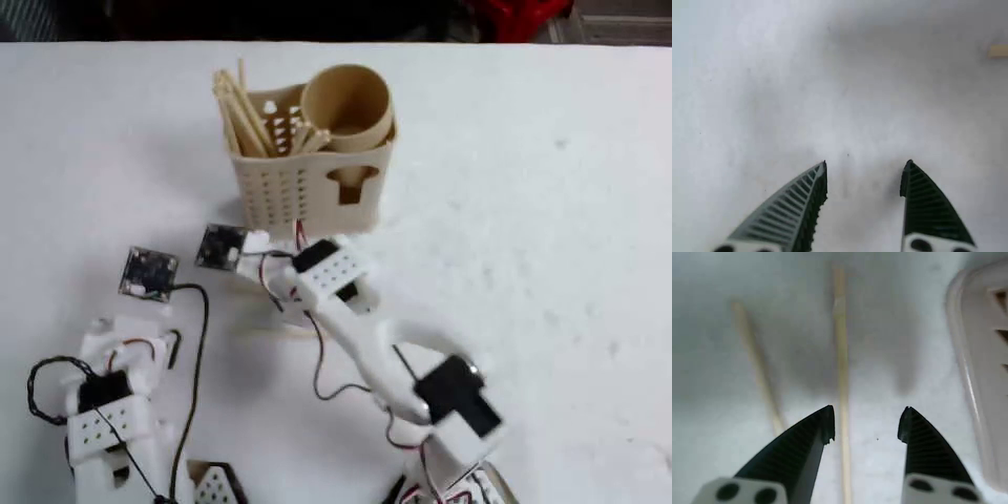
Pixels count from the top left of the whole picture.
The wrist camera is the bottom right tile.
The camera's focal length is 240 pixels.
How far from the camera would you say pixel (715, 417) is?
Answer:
around 14.4 cm
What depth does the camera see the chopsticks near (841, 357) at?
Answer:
around 14.1 cm
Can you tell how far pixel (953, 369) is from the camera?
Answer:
around 14.9 cm
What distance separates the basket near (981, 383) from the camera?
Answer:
around 14.3 cm
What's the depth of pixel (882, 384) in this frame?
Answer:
around 14.8 cm
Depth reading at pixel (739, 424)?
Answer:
around 14.7 cm
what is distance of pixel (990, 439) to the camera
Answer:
around 15.5 cm
